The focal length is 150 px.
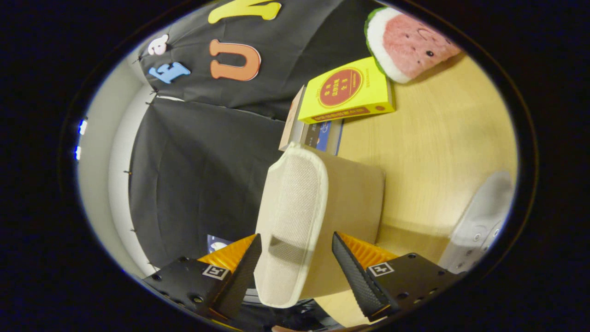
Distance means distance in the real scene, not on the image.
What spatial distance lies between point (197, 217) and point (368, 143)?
1252 millimetres

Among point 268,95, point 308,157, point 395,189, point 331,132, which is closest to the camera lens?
point 308,157

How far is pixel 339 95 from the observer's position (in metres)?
0.285

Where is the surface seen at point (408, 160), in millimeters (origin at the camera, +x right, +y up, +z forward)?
(172, 17, 188)

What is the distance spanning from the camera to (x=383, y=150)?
9.57 inches

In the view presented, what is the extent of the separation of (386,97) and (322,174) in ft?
0.689

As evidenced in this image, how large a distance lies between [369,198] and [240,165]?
94.2 cm

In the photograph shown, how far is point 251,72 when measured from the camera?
1.730 ft

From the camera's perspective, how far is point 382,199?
0.216 metres

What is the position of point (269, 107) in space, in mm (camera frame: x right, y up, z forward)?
(-179, 429, 808)

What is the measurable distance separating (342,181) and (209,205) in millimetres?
1122

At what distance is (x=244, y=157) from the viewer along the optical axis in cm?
97.3

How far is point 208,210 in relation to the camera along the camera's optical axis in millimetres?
951

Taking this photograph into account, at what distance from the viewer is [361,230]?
0.568 feet

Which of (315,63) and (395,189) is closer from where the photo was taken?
(395,189)

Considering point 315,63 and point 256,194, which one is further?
point 256,194

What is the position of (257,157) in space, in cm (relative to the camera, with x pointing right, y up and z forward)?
(-28.3, 9.4, 98.7)

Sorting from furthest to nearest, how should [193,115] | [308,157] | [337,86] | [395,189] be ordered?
[193,115] → [337,86] → [395,189] → [308,157]

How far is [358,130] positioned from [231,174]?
917mm

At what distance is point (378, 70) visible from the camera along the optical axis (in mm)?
205

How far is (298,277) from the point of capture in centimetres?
11.3

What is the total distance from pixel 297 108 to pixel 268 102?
0.428m

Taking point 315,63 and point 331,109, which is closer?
point 331,109
